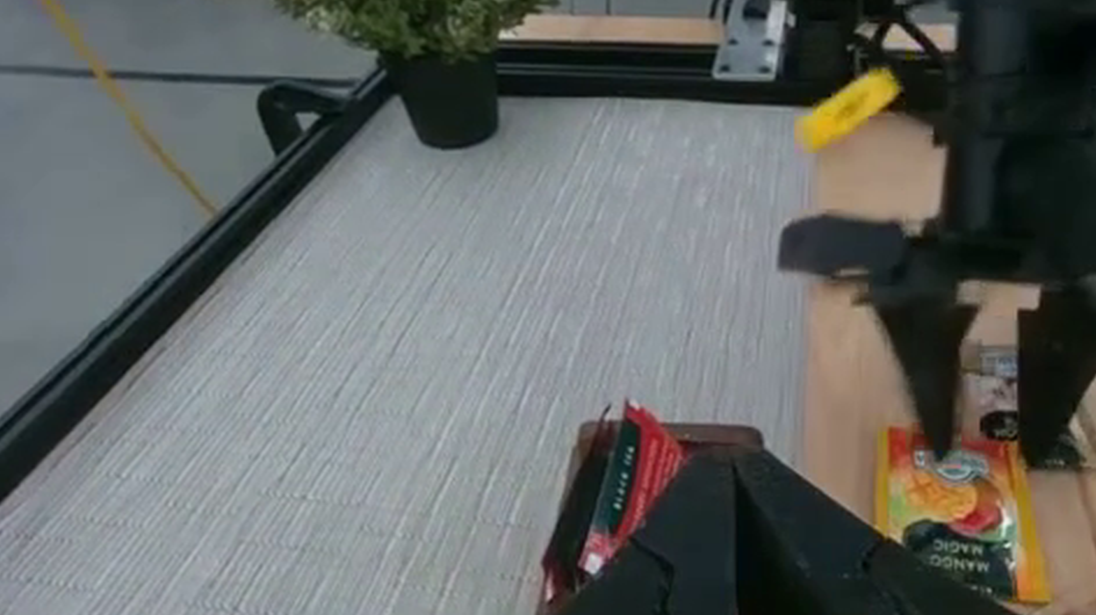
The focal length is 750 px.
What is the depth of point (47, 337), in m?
1.737
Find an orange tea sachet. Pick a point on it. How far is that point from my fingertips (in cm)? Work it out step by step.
Where the fingertips would meet: pixel (721, 467), depth ≈ 11.0 cm
Orange tea sachet: pixel (957, 500), depth ≈ 32.0 cm
Forward = object depth − fingertip depth = 32.0 − 11.0 = 21.0 cm
Right of the fingertips ≈ 12.1 cm
Down from the fingertips ≈ 5.1 cm
Total distance = √(forward² + right² + down²) = √(21.0² + 12.1² + 5.1²) = 24.8 cm
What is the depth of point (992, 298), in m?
0.416
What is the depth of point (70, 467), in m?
0.361
